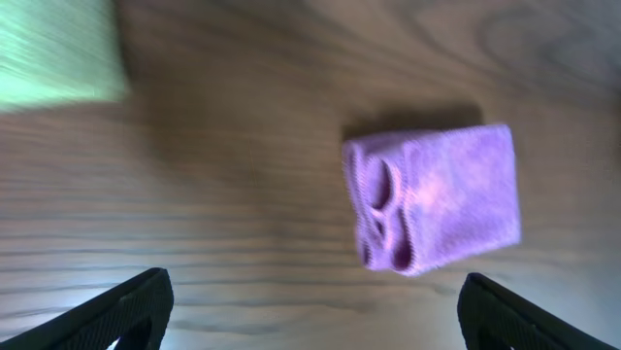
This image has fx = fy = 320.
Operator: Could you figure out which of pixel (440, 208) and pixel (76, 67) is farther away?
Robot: pixel (440, 208)
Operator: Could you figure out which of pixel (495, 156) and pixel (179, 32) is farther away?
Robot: pixel (495, 156)
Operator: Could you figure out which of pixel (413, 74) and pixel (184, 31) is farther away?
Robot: pixel (413, 74)
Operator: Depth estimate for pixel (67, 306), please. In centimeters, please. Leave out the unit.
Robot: 17.5
